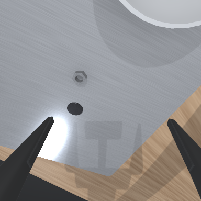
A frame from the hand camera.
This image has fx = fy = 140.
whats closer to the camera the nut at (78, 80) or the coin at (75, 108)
nut

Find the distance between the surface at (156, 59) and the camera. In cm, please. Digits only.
16.5

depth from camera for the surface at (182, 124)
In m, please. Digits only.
0.220

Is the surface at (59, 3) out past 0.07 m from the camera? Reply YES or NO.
YES

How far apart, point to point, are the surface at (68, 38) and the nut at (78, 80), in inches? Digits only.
2.0

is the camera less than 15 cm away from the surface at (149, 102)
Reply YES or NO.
NO

